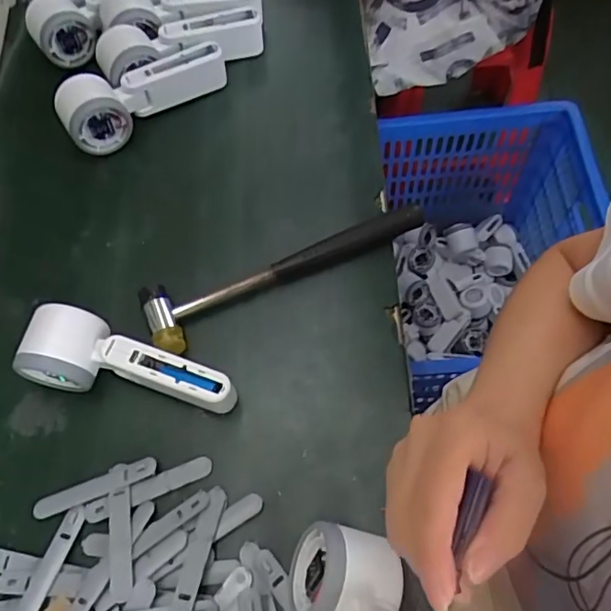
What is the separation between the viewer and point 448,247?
1.213 meters

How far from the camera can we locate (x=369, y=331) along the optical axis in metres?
0.455

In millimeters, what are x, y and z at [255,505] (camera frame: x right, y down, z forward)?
(-36, 144, 399)

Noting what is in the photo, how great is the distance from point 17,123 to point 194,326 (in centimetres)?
25.5

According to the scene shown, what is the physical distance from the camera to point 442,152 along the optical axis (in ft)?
3.568

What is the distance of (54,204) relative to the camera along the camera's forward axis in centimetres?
50.3

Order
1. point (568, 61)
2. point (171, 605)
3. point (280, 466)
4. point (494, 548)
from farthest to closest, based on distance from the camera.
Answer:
point (568, 61)
point (280, 466)
point (171, 605)
point (494, 548)

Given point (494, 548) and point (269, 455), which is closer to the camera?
point (494, 548)

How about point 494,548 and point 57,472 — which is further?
point 57,472

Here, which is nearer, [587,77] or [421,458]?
[421,458]

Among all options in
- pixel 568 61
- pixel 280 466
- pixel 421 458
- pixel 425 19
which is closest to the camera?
pixel 421 458

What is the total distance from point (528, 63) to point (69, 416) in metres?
1.035

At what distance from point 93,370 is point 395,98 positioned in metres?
0.819

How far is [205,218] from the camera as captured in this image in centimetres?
54.5

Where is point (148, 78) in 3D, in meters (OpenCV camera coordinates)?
(-0.152, -0.219, 0.533)

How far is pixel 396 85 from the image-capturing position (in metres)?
0.987

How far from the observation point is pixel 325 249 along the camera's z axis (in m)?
0.466

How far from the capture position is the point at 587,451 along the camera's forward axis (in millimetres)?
278

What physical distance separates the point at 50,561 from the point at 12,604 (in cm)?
3.5

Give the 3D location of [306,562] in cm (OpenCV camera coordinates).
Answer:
(0.1, 16.4, 35.2)

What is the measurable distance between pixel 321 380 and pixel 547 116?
83.6 cm

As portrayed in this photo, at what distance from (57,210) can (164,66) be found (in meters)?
0.176

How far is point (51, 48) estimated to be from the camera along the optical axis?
0.572 meters
